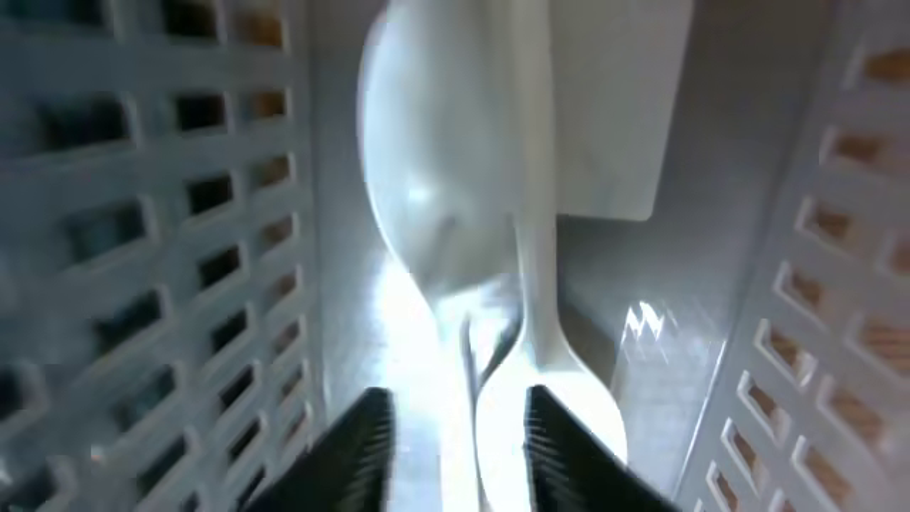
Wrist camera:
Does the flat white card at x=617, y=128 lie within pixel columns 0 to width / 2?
no

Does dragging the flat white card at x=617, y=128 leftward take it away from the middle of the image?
no

